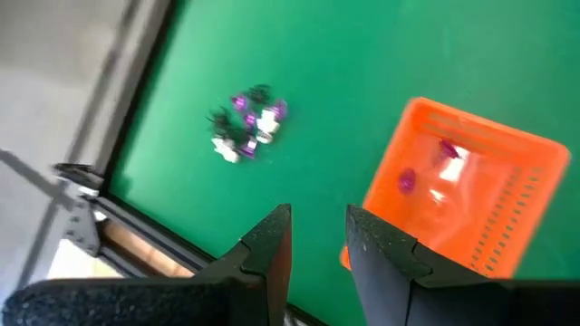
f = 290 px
Input: Which is closer: the point at [329, 260], the point at [201, 30]?
Output: point at [329, 260]
Input: Which is closer: the point at [43, 198], the point at [124, 244]?
Output: point at [124, 244]
Input: Which is closer: the point at [1, 167], the point at [560, 200]?
Output: point at [560, 200]
Input: What's the depth of the point at [6, 145] in this frame? Use cm. Number only.
Output: 172.4
Input: Quick check: how far is the point at [329, 260] from the point at [43, 198]? Use cm. Number only.
Output: 192.6
Input: How far is it from the point at [1, 167] over to the point at [201, 30]? Use cm. Number only.
Output: 212.7
